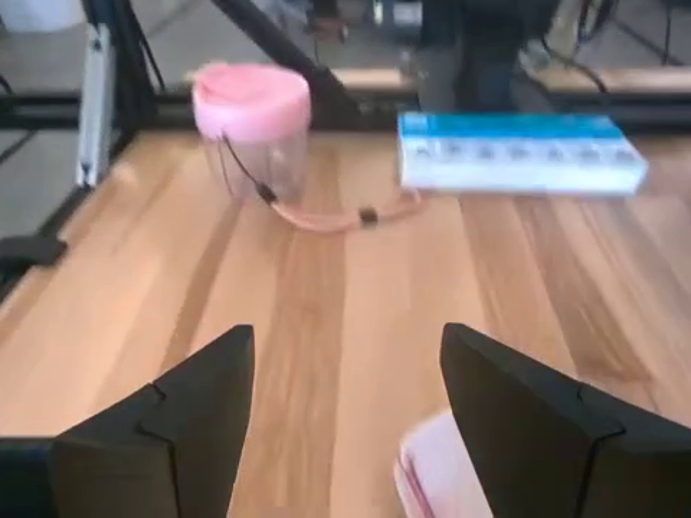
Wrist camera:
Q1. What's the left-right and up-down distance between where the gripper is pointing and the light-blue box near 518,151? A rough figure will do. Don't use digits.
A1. right one hundred sixty-one millimetres and up six millimetres

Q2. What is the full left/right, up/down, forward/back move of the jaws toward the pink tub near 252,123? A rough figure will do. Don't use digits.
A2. left fifty millimetres, up thirty millimetres and forward two hundred sixty millimetres

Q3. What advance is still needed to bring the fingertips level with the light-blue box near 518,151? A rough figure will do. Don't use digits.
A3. two hundred ninety-one millimetres

